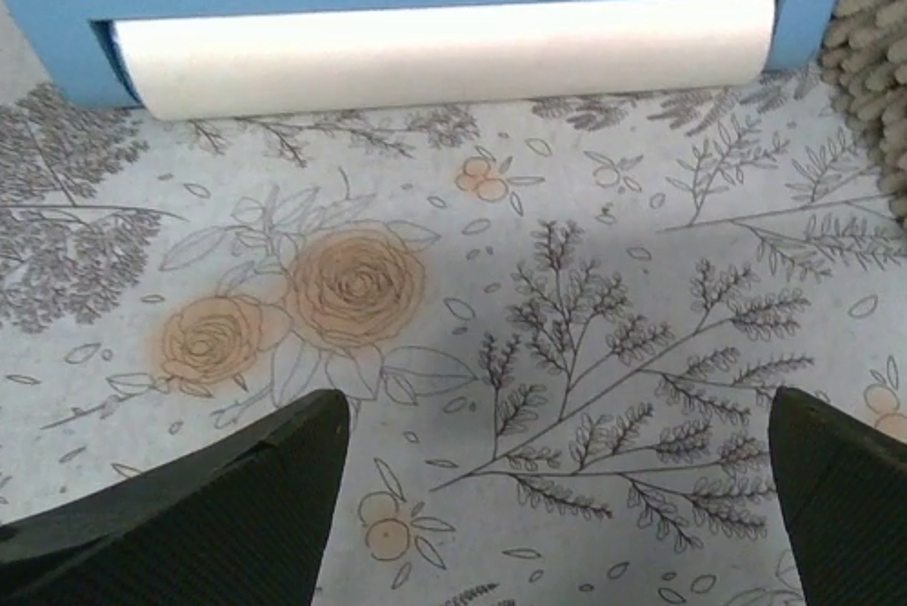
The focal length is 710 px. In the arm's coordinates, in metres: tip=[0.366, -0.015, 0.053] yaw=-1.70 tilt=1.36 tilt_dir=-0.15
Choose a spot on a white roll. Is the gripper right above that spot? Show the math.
White roll: pixel (237, 66)
Spot straight below the gripper: (549, 441)
Gap right in the picture ≈ -0.083 m
Gap up in the picture ≈ 0.090 m
Picture right, in the arm's axes = (cos(yaw), sin(yaw)) = (cos(-1.70), sin(-1.70)) = (-0.129, -0.992)
Picture up, in the arm's axes = (-sin(yaw), cos(yaw)) = (0.992, -0.129)
Move = gap right × picture right + gap up × picture up = -0.083 × (-0.129, -0.992) + 0.090 × (0.992, -0.129) = (0.100, 0.071) m
Goal = tip + move = (0.366, -0.015) + (0.100, 0.071) = (0.466, 0.056) m
Length of the move = √(0.100² + 0.071²) = 0.123 m
Lined up (within 0.02 m)? 0.123 ≥ 0.02, so no
